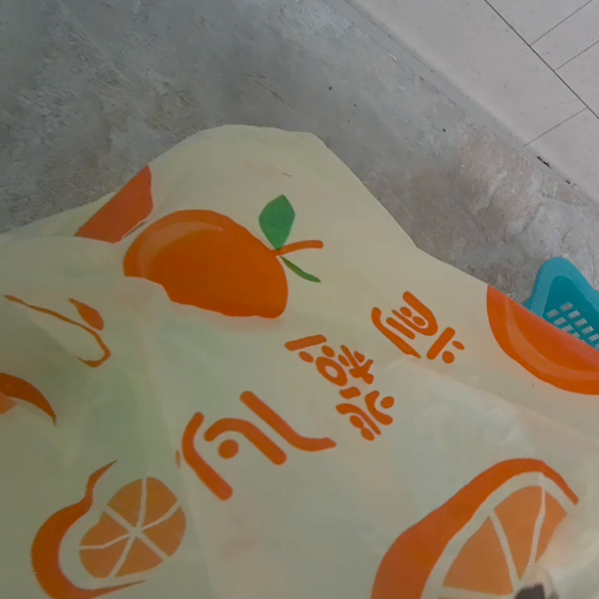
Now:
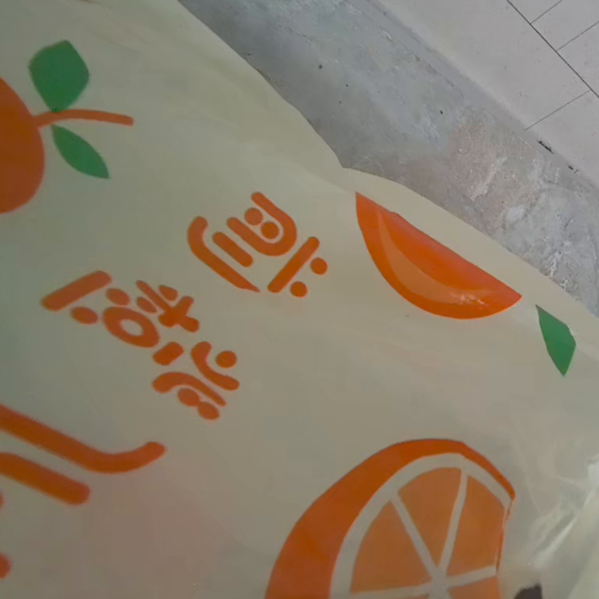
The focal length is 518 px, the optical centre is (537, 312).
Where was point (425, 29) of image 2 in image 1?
[428, 50]
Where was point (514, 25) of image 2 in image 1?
[513, 46]
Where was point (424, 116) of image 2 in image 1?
[427, 134]
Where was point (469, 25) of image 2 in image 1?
[471, 46]
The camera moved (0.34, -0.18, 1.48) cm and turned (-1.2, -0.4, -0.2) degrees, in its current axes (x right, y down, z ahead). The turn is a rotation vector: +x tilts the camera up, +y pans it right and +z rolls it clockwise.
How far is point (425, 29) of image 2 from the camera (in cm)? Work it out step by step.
Same point in image 1: (428, 50)
Lens distortion: small, but non-square pixels can throw off triangulation
Estimated depth: about 45.6 cm
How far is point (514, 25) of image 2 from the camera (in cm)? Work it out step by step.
Same point in image 1: (513, 46)
Lens distortion: small, but non-square pixels can throw off triangulation
Estimated depth: about 45.8 cm
